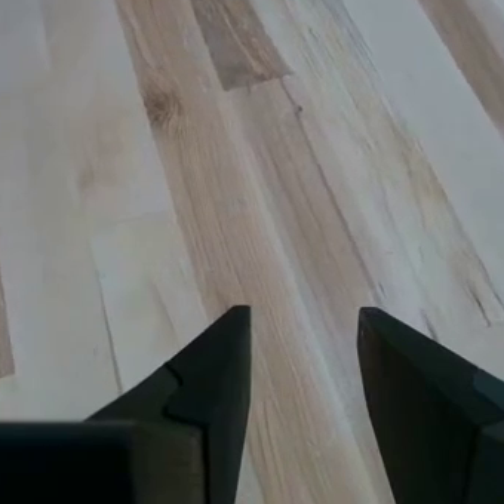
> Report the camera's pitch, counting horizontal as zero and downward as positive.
70°
